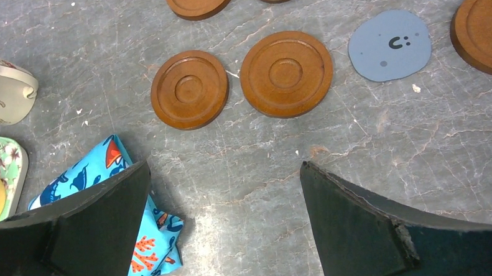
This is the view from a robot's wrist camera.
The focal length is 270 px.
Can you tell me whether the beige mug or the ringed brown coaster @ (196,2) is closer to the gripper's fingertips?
the ringed brown coaster
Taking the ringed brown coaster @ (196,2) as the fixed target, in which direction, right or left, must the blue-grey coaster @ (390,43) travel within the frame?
left
